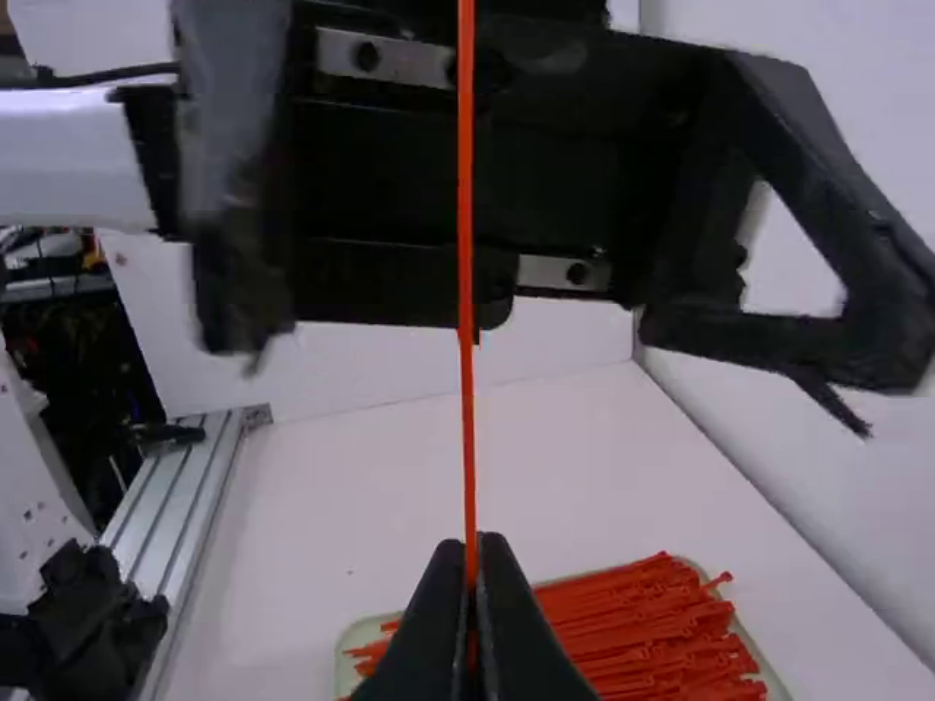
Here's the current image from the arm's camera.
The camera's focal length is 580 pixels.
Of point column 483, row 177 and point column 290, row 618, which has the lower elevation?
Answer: point column 290, row 618
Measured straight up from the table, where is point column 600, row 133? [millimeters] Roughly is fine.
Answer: 474
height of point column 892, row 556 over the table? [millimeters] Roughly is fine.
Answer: 47
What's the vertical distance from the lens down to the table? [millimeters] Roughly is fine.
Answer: 491
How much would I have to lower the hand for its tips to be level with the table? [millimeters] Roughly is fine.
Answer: 417
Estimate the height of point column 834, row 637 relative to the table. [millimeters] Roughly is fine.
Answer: 0
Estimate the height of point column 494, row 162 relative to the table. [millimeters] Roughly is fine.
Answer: 470
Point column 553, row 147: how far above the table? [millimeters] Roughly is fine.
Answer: 472
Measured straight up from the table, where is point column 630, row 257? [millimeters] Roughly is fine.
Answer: 442
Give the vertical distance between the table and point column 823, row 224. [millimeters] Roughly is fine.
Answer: 466
